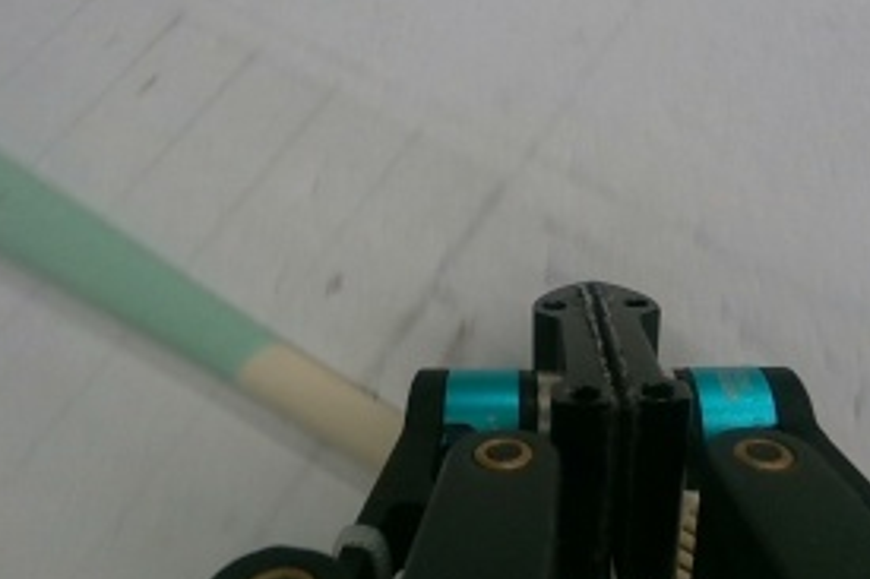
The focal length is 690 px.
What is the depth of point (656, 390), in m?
0.078
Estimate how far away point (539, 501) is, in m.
0.063
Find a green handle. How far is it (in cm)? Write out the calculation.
Position in the image: (39, 238)
Edges: (32, 263), (71, 198)
Size in pixels = √((71 - 32)² + (263 - 198)²) = 76 px
Physical size ≈ 1.4 cm
Depth = focal length · physical size / size in pixels = 690 · 1.4 / 76 = 12.7 cm
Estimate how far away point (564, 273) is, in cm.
11.9
